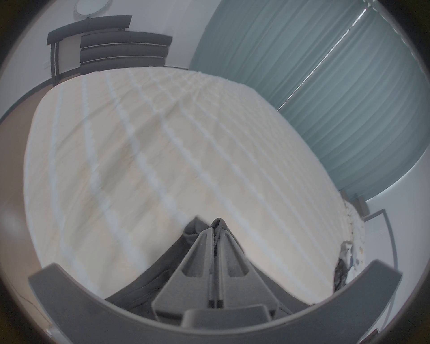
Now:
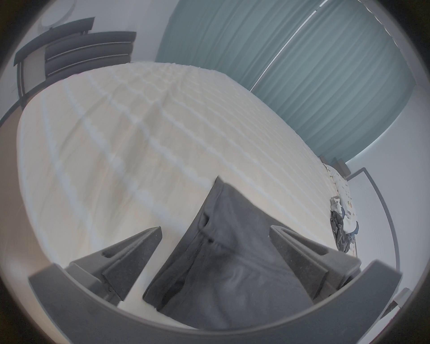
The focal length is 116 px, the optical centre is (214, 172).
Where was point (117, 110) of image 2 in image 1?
[118, 117]
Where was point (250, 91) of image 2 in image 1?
[278, 110]
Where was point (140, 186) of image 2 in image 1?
[111, 206]
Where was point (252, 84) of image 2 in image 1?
[281, 103]
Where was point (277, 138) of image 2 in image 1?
[296, 167]
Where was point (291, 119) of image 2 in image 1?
[316, 145]
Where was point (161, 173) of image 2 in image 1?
[136, 197]
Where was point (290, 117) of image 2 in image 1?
[316, 143]
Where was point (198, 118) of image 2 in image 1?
[204, 135]
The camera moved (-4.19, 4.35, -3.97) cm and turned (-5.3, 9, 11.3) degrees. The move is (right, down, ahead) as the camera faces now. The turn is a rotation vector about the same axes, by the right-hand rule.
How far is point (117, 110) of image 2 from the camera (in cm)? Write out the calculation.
Same point in image 1: (118, 117)
Lens distortion: too large to triangulate
Estimated depth ≈ 17.7 cm
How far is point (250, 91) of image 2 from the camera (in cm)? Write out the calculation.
Same point in image 1: (278, 110)
Lens distortion: too large to triangulate
Estimated depth ≈ 124.2 cm
